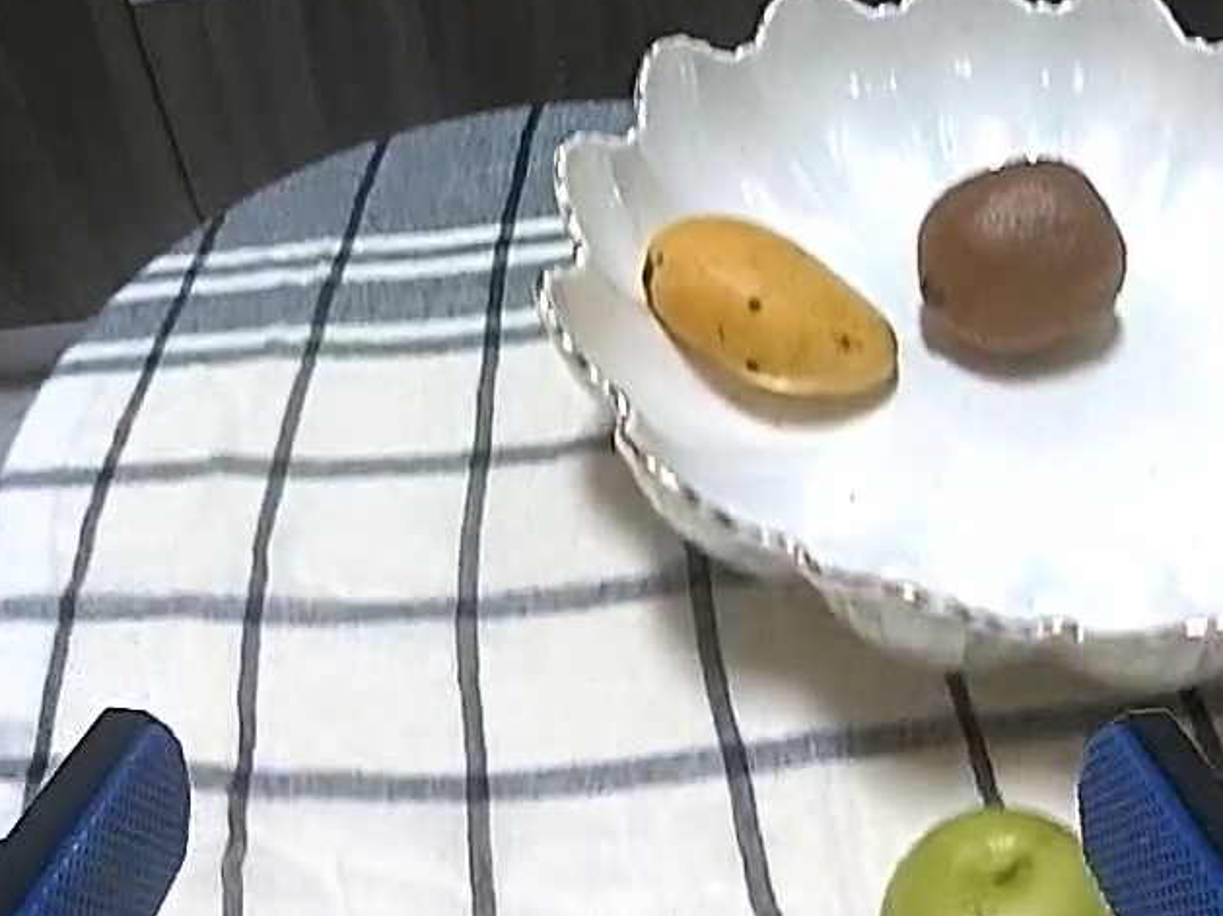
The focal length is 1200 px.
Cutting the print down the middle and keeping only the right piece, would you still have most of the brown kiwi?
yes
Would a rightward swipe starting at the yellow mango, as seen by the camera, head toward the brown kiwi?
yes
